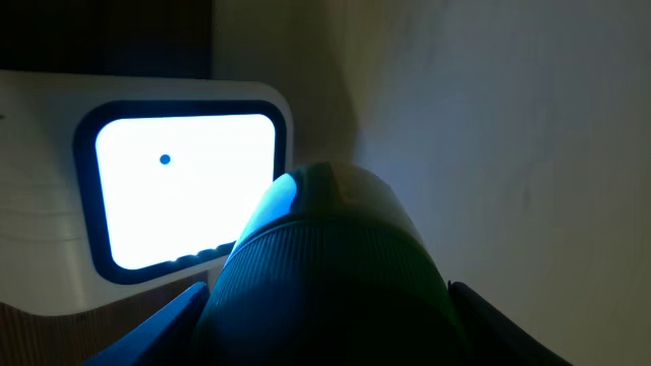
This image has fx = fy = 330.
The point at (180, 190) and the point at (437, 132): which of them is farther from the lens?
Answer:
point at (437, 132)
The point at (140, 217) and the point at (67, 160): which of them is farther from the lens?
Answer:
point at (140, 217)
The point at (25, 173) and the point at (580, 307): which of them is farther from the lens?
Answer:
point at (580, 307)
how far the point at (580, 307) from the point at (25, 173)
Report lengths in cm. Leave out the unit.
Answer:
23.4
Is the point at (506, 122) less than 24 centimeters away from where the picture was taken?
Answer:
yes
Using depth, how far is the point at (180, 190) from the point at (67, 160)? Report lengths in cm. Leave out the unit.
Answer:
4.1
